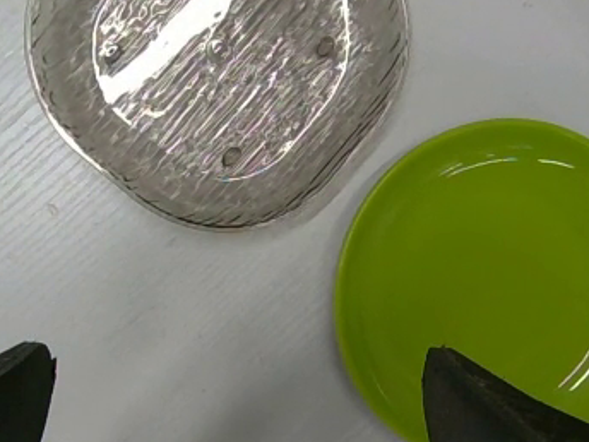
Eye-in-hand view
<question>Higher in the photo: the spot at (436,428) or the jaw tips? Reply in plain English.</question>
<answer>In the photo, the jaw tips appear higher than the spot at (436,428).</answer>
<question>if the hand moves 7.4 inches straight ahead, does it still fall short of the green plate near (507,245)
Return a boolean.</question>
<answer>False</answer>
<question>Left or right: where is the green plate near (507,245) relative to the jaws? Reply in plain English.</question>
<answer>Relative to the end effector, the green plate near (507,245) falls on the right.</answer>
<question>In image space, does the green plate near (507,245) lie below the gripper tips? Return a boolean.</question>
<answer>False.</answer>
